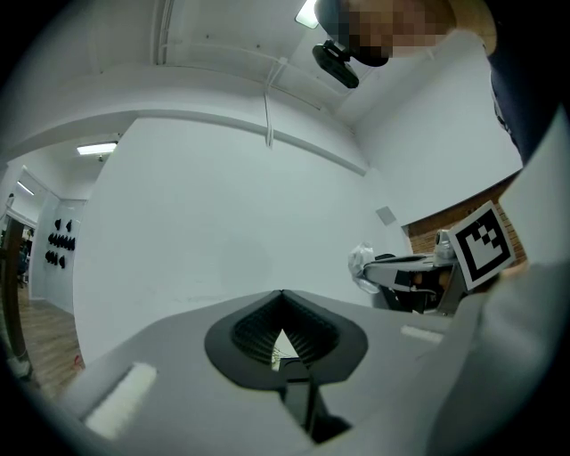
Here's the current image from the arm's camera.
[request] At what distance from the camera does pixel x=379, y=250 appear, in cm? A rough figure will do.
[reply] 111 centimeters
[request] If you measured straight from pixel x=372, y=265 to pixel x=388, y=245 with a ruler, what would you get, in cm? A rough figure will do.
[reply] 147 centimeters
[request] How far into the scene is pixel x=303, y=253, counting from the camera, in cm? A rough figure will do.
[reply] 73 centimeters
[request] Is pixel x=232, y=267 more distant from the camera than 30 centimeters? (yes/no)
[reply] Yes
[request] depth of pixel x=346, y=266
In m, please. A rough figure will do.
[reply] 0.85 meters
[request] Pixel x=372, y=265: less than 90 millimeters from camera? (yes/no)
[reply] No
